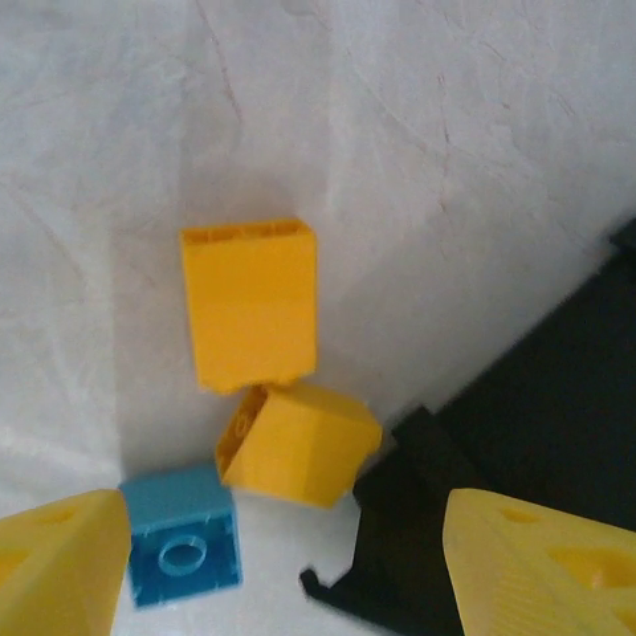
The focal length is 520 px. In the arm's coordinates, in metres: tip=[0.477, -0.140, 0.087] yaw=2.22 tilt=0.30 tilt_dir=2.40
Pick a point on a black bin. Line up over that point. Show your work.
Black bin: at (582, 451)
Spot straight below the gripper: (233, 390)
Error right in the image ≈ 0.085 m
Error up in the image ≈ -0.015 m
Image right, in the arm's axes = (cos(yaw), sin(yaw)) = (cos(2.22), sin(2.22)) = (-0.605, 0.797)
Image up, in the arm's axes = (-sin(yaw), cos(yaw)) = (-0.797, -0.605)
Move = error right × image right + error up × image up = 0.085 × (-0.605, 0.797) + (-0.015) × (-0.797, -0.605) = (-0.039, 0.077) m
Goal = tip + move = (0.477, -0.140) + (-0.039, 0.077) = (0.438, -0.063) m
Distance to move = √((-0.039)² + 0.077²) = 0.086 m
Already lined up (within 0.02 m)? 0.086 ≥ 0.02, so no
